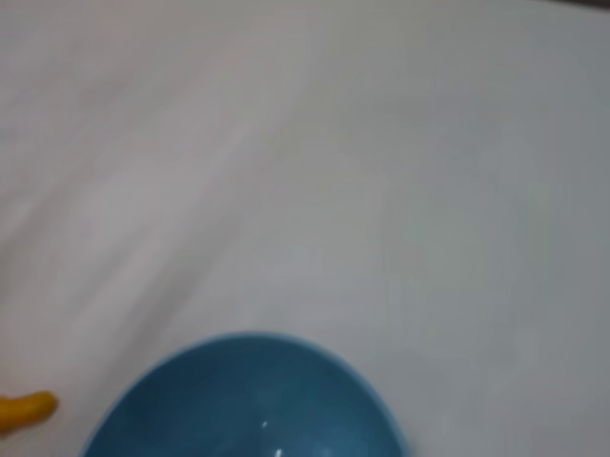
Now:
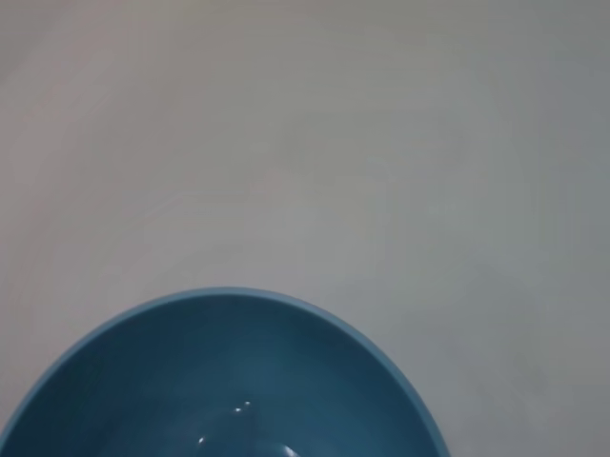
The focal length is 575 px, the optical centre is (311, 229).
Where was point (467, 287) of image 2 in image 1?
[561, 378]
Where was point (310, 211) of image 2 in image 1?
[416, 283]
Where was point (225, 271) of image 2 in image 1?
[335, 330]
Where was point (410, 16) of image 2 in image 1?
[525, 98]
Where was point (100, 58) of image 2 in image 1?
[232, 108]
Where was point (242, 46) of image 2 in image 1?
[362, 110]
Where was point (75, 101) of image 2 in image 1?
[208, 147]
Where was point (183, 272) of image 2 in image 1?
[298, 325]
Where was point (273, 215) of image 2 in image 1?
[381, 282]
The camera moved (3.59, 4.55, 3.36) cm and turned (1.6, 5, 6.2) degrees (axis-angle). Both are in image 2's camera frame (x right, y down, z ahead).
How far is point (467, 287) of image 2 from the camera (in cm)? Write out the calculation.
In image 1: (561, 378)
Lens distortion: small
Corrected for the turn = (561, 378) rotated by (-1.6, -5, -6.2) degrees = (520, 365)
Shift in y = 365 - 287 = 78 px
Pixels from centre = 365 - 229 = 136 px
Depth = (focal length * move down - pixels from centre * move ahead) / shift = (575 * 4.55 - 136 * 3.36) / 78 = (2616.25 - 456.96) / 78 = 2159.29 / 78 = 27.7 cm
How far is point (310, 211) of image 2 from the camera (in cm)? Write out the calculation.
In image 1: (416, 283)
Lens distortion: small
Corrected for the turn = (416, 283) rotated by (-1.6, -5, -6.2) degrees = (371, 290)
Shift in y = 290 - 211 = 79 px
Pixels from centre = 290 - 229 = 61 px
Depth = (focal length * move down - pixels from centre * move ahead) / shift = (575 * 4.55 - 61 * 3.36) / 79 = (2616.25 - 204.96) / 79 = 2411.29 / 79 = 30.5 cm
